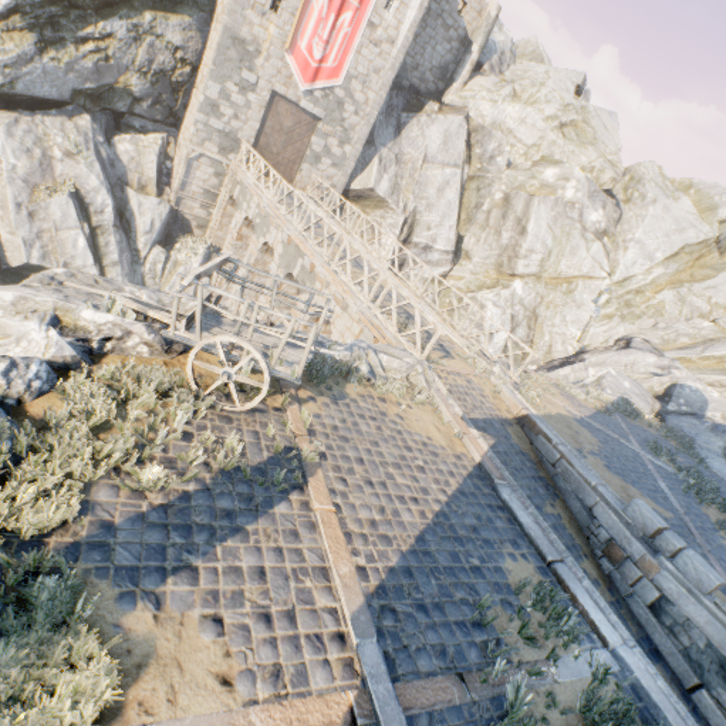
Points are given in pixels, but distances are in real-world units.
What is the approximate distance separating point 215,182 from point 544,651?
25052mm

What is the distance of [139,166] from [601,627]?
2574 centimetres

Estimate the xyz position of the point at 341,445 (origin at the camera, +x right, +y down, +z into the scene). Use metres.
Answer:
(-0.35, 1.36, 7.46)

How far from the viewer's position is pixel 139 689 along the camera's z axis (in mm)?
3502

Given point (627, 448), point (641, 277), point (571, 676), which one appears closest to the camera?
point (571, 676)

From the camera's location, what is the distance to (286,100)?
78.1 ft

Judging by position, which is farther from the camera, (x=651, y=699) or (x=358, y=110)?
(x=358, y=110)

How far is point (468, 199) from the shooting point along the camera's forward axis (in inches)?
1213

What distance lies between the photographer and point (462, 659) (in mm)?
5074

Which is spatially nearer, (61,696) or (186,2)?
(61,696)

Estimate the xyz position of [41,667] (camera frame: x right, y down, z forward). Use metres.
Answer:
(-2.32, 2.20, 3.30)

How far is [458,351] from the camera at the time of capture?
14680 millimetres

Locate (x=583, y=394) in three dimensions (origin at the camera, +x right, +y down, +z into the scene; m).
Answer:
(8.65, 1.24, 17.69)

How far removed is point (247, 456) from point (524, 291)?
26233 millimetres

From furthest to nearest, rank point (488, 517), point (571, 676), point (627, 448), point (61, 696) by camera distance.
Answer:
point (627, 448) → point (488, 517) → point (571, 676) → point (61, 696)

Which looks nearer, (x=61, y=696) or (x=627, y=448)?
(x=61, y=696)

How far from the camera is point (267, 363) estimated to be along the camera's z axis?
650cm

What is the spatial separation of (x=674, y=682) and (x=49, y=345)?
39.5ft

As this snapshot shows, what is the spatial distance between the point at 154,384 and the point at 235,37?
21.5 m

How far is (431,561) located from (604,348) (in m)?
24.7

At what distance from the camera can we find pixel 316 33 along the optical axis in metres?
22.2

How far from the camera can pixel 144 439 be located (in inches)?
217

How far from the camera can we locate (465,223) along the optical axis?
101 feet
